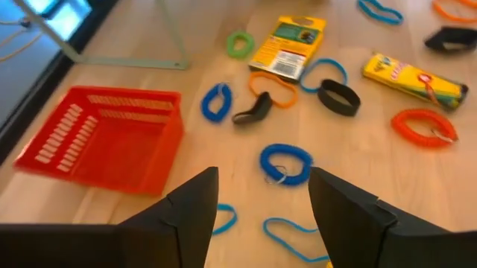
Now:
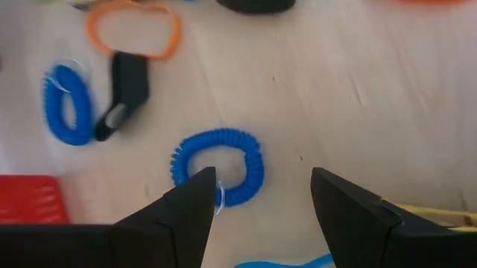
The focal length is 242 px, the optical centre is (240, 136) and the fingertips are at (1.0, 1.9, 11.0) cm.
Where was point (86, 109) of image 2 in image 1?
[227, 107]
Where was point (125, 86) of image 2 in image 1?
[262, 107]
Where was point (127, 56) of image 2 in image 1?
[269, 96]
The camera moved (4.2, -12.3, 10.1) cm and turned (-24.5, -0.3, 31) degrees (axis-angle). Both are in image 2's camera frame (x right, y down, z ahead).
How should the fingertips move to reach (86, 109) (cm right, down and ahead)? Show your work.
Match in image 1: (227, 107)
Lens distortion: small
Corrected for the turn = (227, 107) rotated by (24.5, 0.3, -31) degrees = (181, 8)
Shift in y = 8 - 109 = -101 px
Pixels from centre = 8 - 136 = -128 px
Depth = (focal length * move down - pixels from centre * move ahead) / shift = (242 * (-12.3) - (-128) * 10.1) / (-101) = (-2976.6 - (-1292.8)) / (-101) = -1683.8 / (-101) = 16.7 cm
Right of the camera = (x - centre x) * depth / focal length = (86 - 240) * 16.7 / 242 = -10.6 cm
Down from the camera = (y - centre y) * depth / focal length = (109 - 136) * 16.7 / 242 = -1.9 cm
From the fingertips = (right, down, depth) - fingertips = (-10.6, -1.9, 16.7) - (1.0, 1.9, 11.0) = (-11.6, -3.8, 5.7) cm
Between the fingers? no
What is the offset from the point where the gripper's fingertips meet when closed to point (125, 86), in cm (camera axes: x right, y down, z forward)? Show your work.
Match in image 1: (262, 107)
Lens distortion: small
Corrected for the turn = (262, 107) rotated by (24.5, 0.3, -31) degrees = (215, -15)
Shift in y = -15 - 86 = -101 px
Pixels from centre = -15 - 136 = -151 px
Depth = (focal length * move down - pixels from centre * move ahead) / shift = (242 * (-12.3) - (-151) * 10.1) / (-101) = (-2976.6 - (-1525.1)) / (-101) = -1451.5 / (-101) = 14.4 cm
Right of the camera = (x - centre x) * depth / focal length = (125 - 240) * 14.4 / 242 = -6.8 cm
Down from the camera = (y - centre y) * depth / focal length = (86 - 136) * 14.4 / 242 = -3.0 cm
From the fingertips = (right, down, depth) - fingertips = (-6.8, -3.0, 14.4) - (1.0, 1.9, 11.0) = (-7.8, -4.9, 3.4) cm
Between the fingers? no
